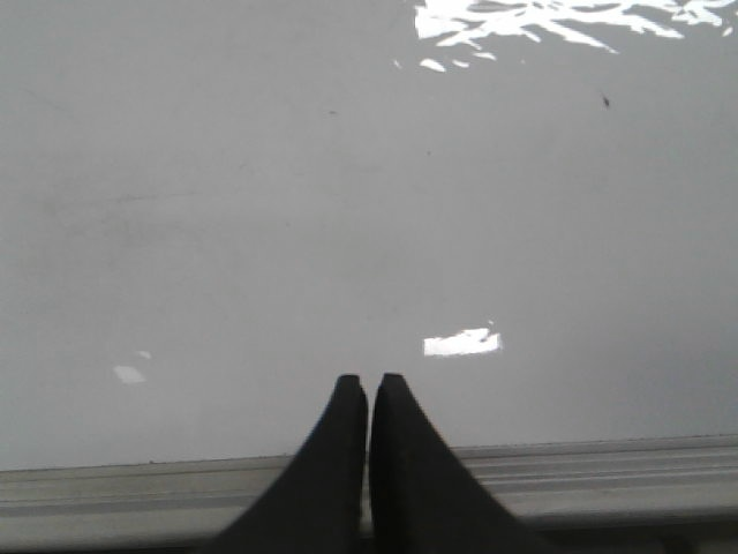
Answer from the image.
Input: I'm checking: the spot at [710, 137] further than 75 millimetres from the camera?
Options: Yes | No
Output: Yes
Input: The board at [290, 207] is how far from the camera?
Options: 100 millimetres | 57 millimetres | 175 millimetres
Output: 175 millimetres
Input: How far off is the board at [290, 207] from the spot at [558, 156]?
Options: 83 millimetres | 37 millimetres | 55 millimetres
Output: 83 millimetres
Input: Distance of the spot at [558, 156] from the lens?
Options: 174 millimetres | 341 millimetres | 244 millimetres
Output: 174 millimetres
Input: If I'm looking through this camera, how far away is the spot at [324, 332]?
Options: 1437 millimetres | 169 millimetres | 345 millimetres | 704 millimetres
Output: 169 millimetres
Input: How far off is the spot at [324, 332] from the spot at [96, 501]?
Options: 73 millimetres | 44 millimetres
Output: 73 millimetres
